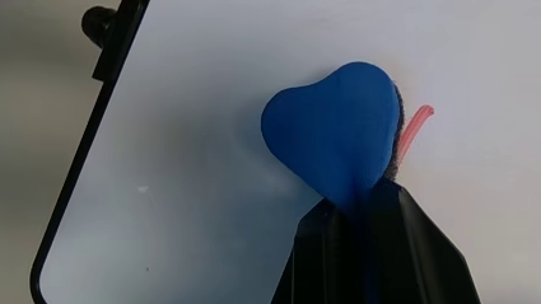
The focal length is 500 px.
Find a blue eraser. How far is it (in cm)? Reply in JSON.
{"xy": [330, 127], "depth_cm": 12.7}
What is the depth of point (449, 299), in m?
0.087
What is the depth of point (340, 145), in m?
0.125
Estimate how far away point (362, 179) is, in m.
0.122
